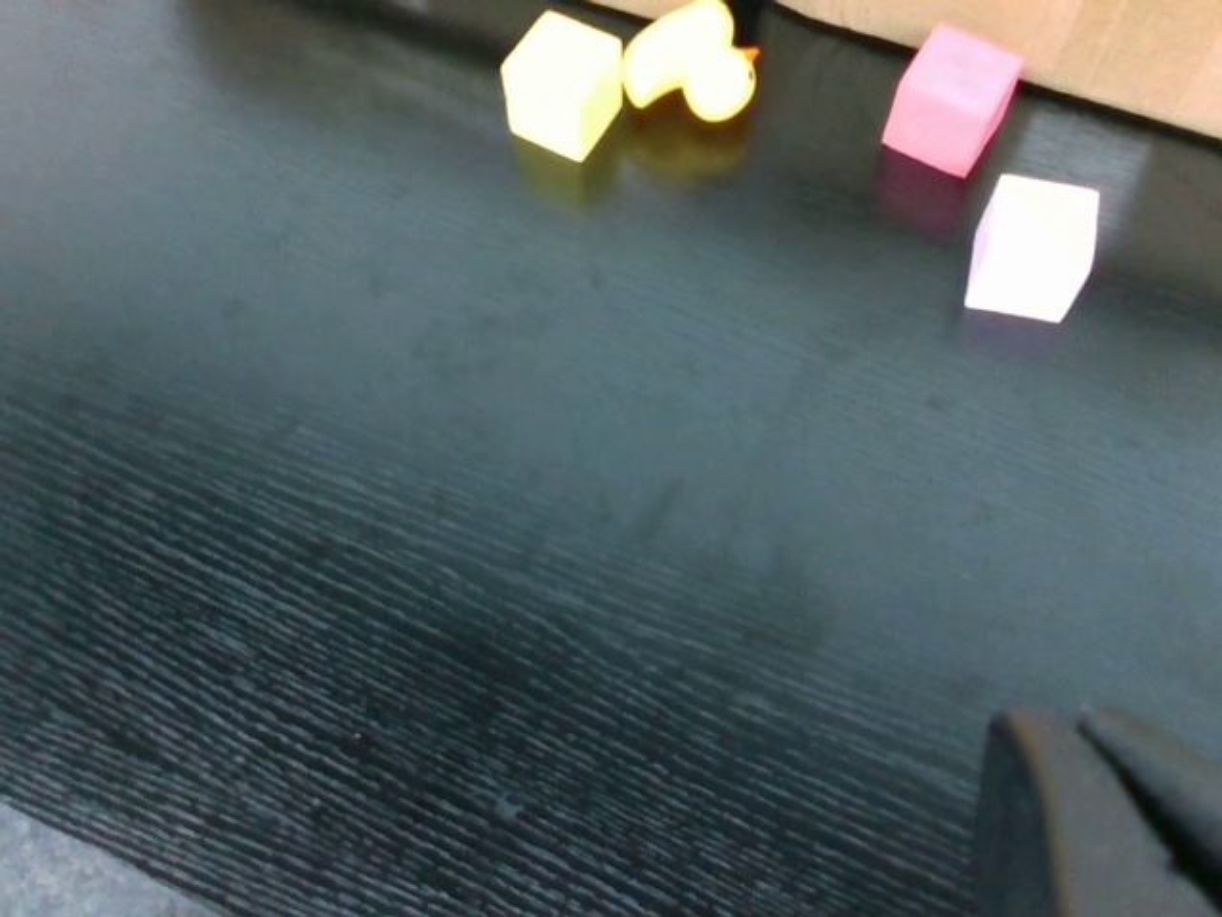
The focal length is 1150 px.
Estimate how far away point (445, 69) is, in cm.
51.2
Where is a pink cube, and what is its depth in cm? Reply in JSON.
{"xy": [957, 86], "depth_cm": 47.0}
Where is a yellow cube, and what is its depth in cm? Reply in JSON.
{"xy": [562, 77], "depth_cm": 47.5}
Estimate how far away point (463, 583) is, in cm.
40.9
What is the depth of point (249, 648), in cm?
39.8
